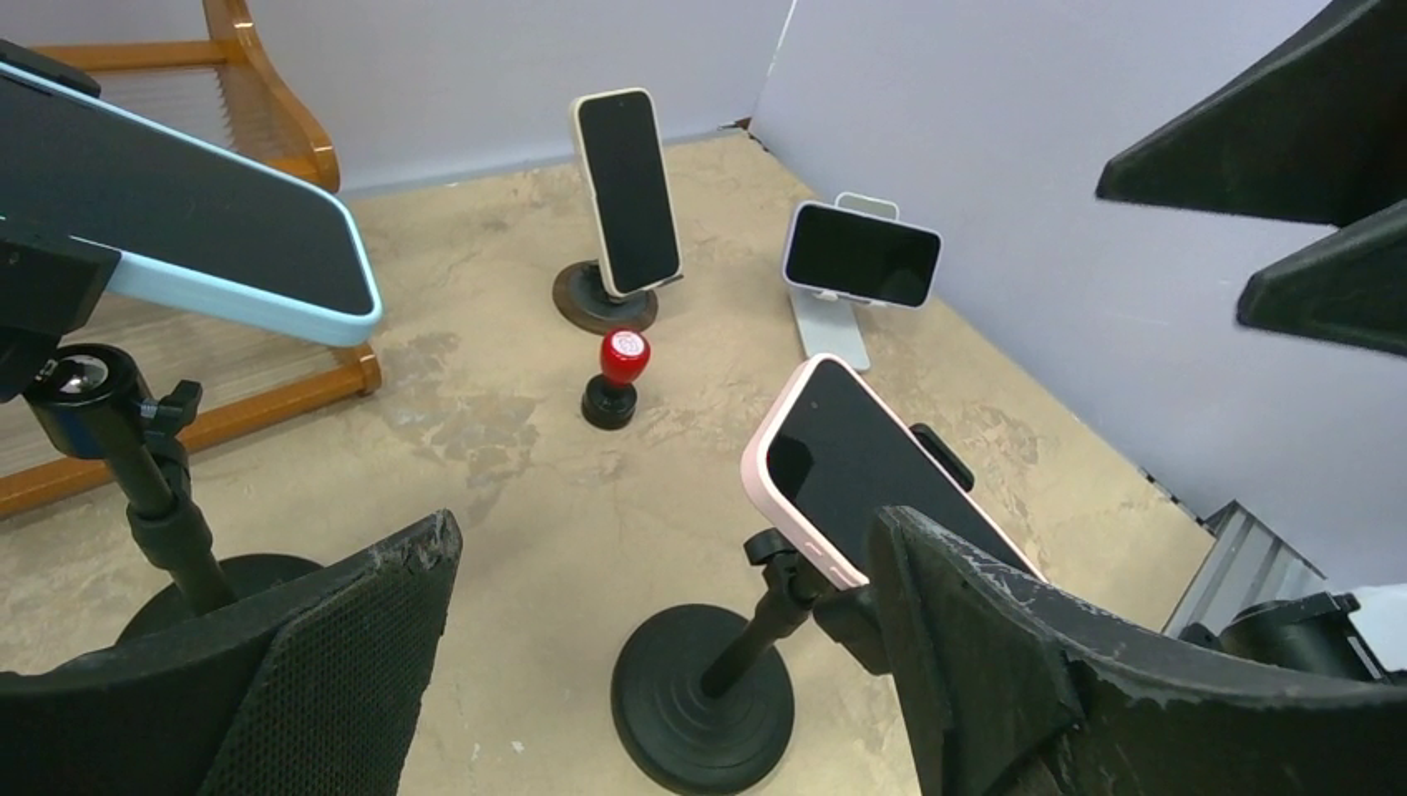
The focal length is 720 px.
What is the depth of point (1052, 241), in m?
0.750
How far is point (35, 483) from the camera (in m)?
0.374
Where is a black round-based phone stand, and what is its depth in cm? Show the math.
Pixel: (705, 742)
Edge pixels: (611, 700), (793, 700)
Size in pixels = 793 − 611 = 182 px
Physical size ≈ 11.1 cm
Distance = focal length × physical size ÷ size in pixels = 720 × 11.1 ÷ 182 = 43.9 cm
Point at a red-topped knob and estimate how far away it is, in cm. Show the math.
Pixel: (623, 347)
Edge pixels: (625, 329), (625, 385)
Size in pixels = 385 − 329 = 56 px
Physical size ≈ 4.0 cm
Distance = focal length × physical size ÷ size in pixels = 720 × 4.0 ÷ 56 = 51.4 cm
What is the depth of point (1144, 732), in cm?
6.5
